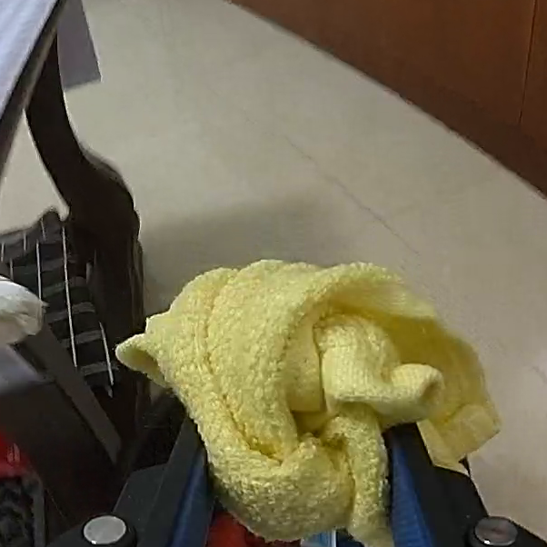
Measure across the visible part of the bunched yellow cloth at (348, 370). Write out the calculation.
Physical size ≈ 5.8 cm
Edges: (217, 490), (425, 301)
Apparent size = √((425 - 217)² + (490 - 301)²) = 281 px
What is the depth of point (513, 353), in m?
0.68
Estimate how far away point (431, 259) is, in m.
0.81
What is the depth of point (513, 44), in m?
0.77
